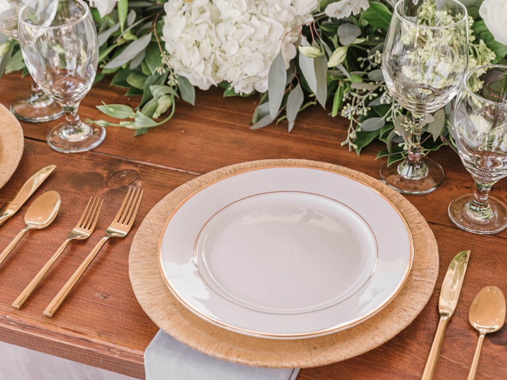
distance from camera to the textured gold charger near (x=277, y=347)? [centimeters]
89.5 cm
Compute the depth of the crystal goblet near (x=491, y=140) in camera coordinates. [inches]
40.2 in
